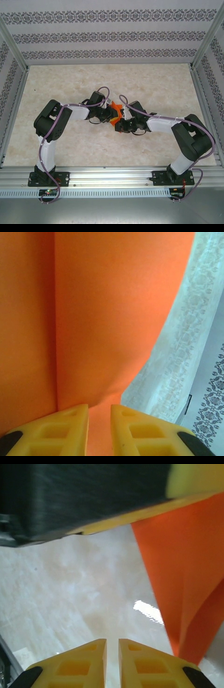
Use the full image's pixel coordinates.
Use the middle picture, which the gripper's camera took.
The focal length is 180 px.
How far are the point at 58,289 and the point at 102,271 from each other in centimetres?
2.0

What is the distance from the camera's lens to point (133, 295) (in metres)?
0.094

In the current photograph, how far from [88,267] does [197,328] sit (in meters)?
0.298

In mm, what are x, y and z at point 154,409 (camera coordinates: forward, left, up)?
(243, -55, -86)

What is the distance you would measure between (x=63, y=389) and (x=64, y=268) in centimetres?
4.9

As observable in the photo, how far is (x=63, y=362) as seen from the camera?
0.245ft

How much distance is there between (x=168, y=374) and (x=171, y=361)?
0.021m

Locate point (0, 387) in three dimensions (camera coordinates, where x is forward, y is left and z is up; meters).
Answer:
(0.054, 0.035, -0.014)

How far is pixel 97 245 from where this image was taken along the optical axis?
0.067 metres

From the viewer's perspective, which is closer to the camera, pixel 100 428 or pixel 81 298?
pixel 81 298

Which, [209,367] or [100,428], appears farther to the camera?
[209,367]

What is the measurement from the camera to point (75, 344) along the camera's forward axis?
0.075 m

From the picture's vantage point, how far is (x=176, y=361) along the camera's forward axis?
0.267 metres

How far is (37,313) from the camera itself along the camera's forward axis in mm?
59

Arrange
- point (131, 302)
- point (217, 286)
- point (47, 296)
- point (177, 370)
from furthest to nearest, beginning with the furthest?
point (217, 286)
point (177, 370)
point (131, 302)
point (47, 296)

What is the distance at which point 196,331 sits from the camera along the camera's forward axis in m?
0.329

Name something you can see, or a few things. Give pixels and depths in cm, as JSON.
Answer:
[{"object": "orange sheet", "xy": [105, 316], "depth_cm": 8.3}]

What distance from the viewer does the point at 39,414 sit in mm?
72
